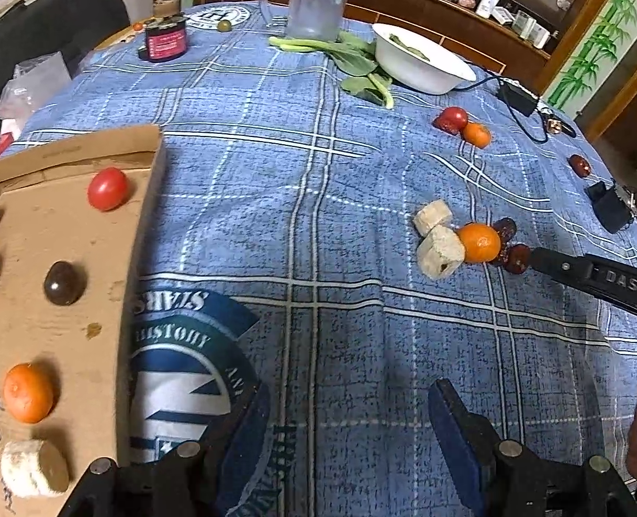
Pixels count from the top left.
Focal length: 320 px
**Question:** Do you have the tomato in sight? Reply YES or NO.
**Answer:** YES

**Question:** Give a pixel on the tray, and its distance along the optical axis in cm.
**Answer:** 141,240, 17.0cm

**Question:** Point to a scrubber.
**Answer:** This photo doesn't show any scrubber.

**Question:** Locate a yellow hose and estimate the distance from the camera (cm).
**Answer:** The camera can't see the yellow hose from here.

